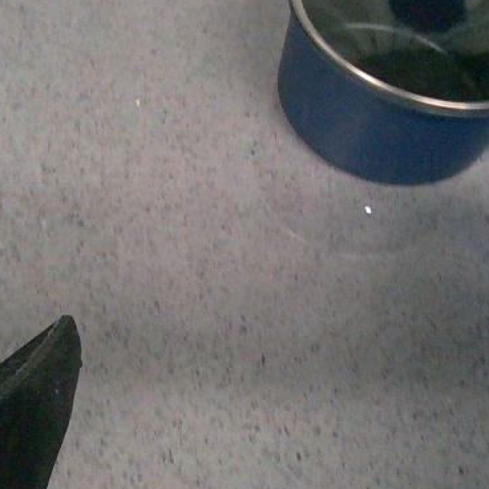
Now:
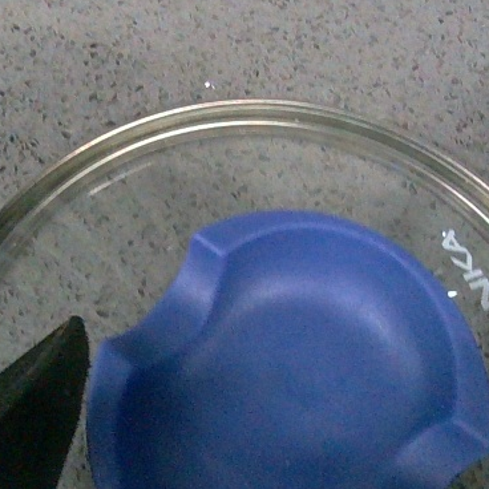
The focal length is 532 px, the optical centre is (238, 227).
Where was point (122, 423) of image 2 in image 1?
moved
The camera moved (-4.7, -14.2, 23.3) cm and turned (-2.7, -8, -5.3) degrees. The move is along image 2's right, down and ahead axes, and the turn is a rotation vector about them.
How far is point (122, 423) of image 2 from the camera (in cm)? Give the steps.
Match in image 1: it moved, so can't triangulate
Estimated depth ≈ 7.6 cm
